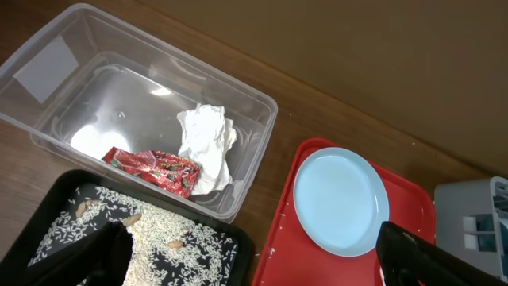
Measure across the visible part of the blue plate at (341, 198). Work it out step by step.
Actual size ~ 18.0 cm
Edges: (318, 245), (361, 157)
Size in the image = sqrt((361 - 318)**2 + (245 - 157)**2) = 98 px
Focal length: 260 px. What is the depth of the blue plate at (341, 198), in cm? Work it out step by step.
Depth = focal length * actual size / size in the image = 260 * 18.0 / 98 = 47.8 cm
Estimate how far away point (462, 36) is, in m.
0.356
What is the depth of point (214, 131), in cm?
39.3
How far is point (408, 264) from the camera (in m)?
0.076
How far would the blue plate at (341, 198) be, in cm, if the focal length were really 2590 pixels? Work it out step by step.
Depth = focal length * actual size / size in the image = 2590 * 18.0 / 98 = 475.7 cm
